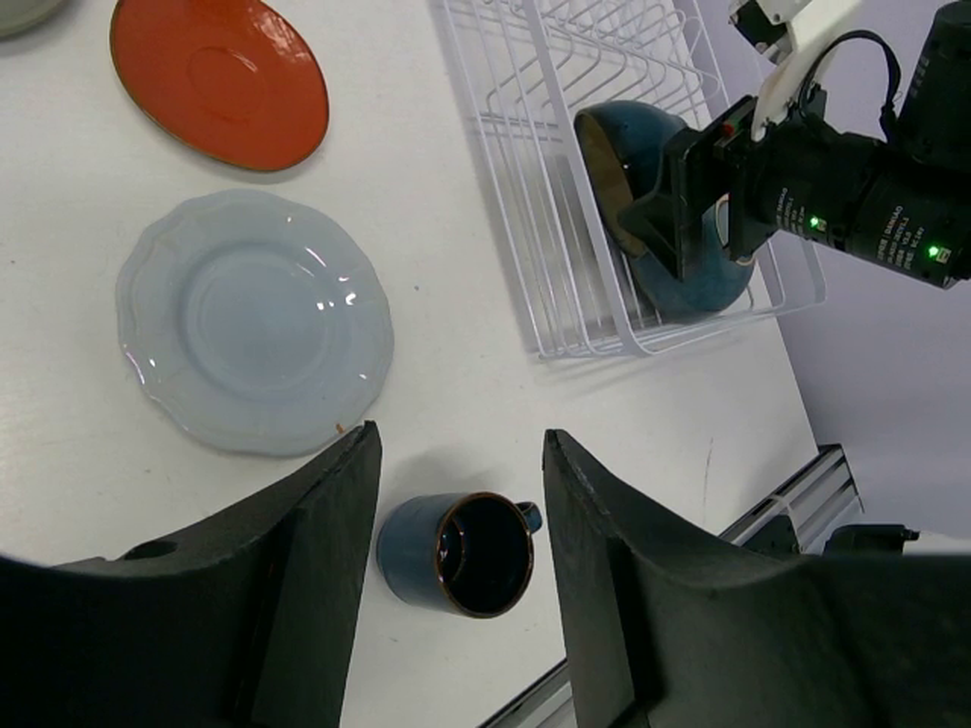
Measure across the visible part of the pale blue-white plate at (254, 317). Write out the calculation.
Actual size ~ 14.5 cm
Edge pixels: (150, 396), (359, 250)
Size in the image = sqrt((359 - 150)**2 + (396 - 250)**2) = 255 px
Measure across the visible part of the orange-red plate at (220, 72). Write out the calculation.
Actual size ~ 11.6 cm
Edge pixels: (125, 85), (325, 85)
Size in the image = 325 - 125 = 200 px
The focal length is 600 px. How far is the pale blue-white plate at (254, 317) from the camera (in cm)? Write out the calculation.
Distance from the camera = focal length * actual size / size in the image = 600 * 14.5 / 255 = 34.1 cm
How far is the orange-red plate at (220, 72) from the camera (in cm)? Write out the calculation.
Distance from the camera = focal length * actual size / size in the image = 600 * 11.6 / 200 = 34.8 cm
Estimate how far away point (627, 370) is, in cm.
53.2
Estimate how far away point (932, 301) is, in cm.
64.7
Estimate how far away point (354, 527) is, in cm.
12.2
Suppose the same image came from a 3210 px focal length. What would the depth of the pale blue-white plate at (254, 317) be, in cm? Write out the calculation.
Distance from the camera = focal length * actual size / size in the image = 3210 * 14.5 / 255 = 182.5 cm
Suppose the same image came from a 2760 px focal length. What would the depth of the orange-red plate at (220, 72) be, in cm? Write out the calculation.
Distance from the camera = focal length * actual size / size in the image = 2760 * 11.6 / 200 = 160.1 cm
